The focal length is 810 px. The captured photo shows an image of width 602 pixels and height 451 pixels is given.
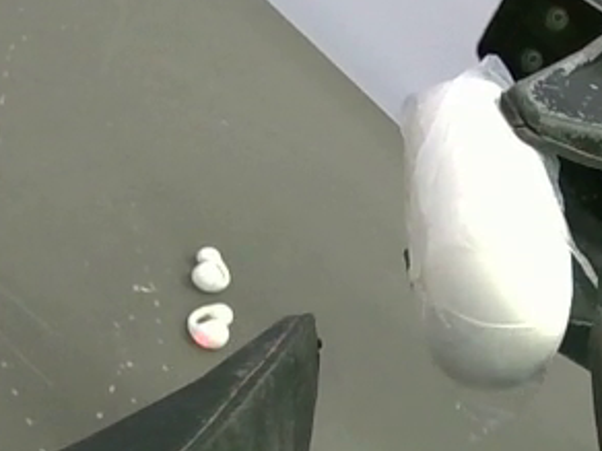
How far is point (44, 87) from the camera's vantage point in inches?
20.64

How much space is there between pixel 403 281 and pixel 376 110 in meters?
0.197

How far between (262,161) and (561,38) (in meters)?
0.335

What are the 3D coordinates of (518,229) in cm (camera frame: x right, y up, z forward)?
(3.6, -0.1, 12.8)

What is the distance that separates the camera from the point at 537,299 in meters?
0.127

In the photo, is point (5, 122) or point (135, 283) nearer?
point (135, 283)

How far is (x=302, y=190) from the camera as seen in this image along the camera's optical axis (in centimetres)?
58.1

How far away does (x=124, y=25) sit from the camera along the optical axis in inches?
23.79

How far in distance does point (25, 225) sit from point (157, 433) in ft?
1.233

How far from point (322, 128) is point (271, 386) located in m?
0.539

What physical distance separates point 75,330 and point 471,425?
0.247 meters

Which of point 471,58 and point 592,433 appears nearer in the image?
point 592,433

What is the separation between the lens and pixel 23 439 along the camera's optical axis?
1.224 feet

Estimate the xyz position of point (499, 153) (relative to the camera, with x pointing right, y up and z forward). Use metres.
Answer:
(0.034, 0.012, 0.136)

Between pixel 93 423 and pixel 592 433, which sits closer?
pixel 93 423

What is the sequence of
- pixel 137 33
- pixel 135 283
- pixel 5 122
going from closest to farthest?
pixel 135 283 → pixel 5 122 → pixel 137 33

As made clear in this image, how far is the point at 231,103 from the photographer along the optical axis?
60.7 cm

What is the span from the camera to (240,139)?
1.920ft

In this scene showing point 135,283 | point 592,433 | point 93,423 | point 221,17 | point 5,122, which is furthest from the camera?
point 221,17

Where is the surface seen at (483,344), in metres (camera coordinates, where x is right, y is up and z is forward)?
(0.030, -0.020, 0.129)

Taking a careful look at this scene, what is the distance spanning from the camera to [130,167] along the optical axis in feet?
1.684

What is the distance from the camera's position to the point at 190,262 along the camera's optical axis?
486mm

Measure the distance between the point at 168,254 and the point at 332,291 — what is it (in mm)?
109
